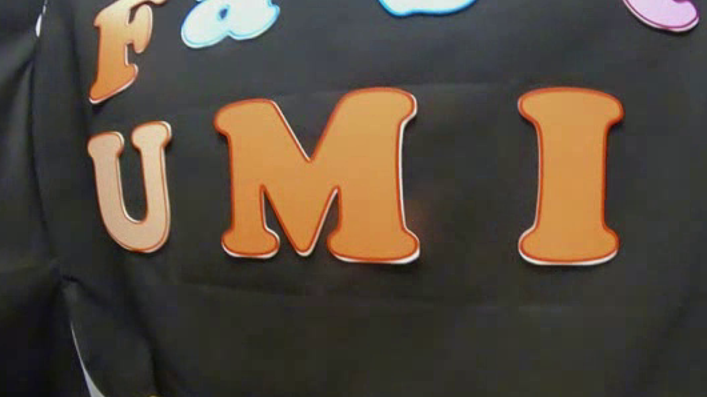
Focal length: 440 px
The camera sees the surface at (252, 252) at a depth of seven hundred sixty-eight millimetres.
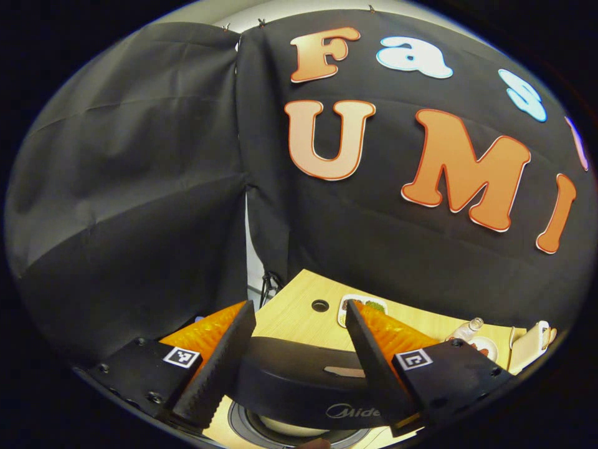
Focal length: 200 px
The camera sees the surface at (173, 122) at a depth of five hundred six millimetres.
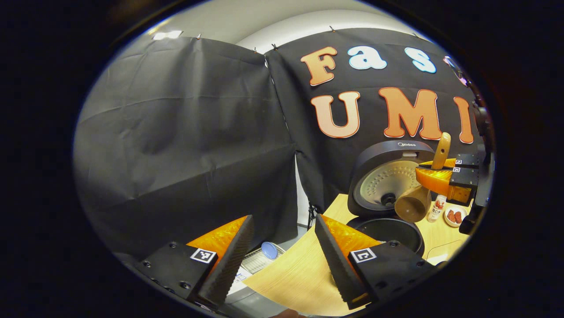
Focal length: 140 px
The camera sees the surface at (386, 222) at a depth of two hundred ninety-one millimetres.
